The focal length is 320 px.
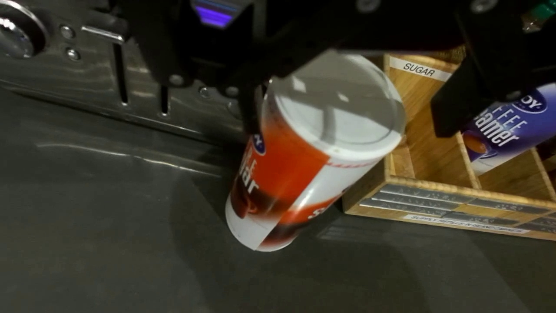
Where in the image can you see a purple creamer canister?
[516, 124]

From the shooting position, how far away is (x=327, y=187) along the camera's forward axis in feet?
0.676

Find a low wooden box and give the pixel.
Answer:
(434, 186)

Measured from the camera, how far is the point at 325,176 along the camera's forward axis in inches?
7.65

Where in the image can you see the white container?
(295,169)
